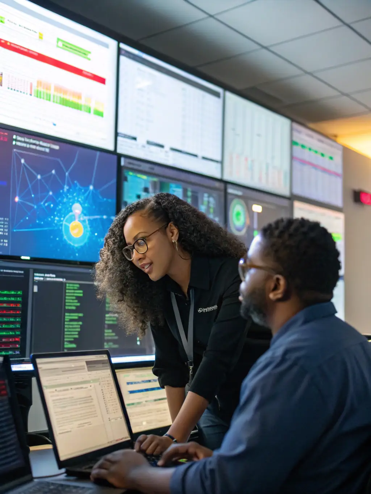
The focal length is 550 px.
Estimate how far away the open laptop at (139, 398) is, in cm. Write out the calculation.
Edge pixels: (136, 367), (155, 434)
True span ~ 26.5 cm
Span in pixels = sqrt((155 - 136)**2 + (434 - 367)**2) = 70 px
Depth = focal length * true span / span in pixels = 550 * 26.5 / 70 = 208.2 cm
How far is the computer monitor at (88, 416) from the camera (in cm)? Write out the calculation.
Edge pixels: (65, 352), (93, 464)
True span ~ 30.4 cm
Span in pixels = sqrt((93 - 65)**2 + (464 - 352)**2) = 115 px
Depth = focal length * true span / span in pixels = 550 * 30.4 / 115 = 145.4 cm
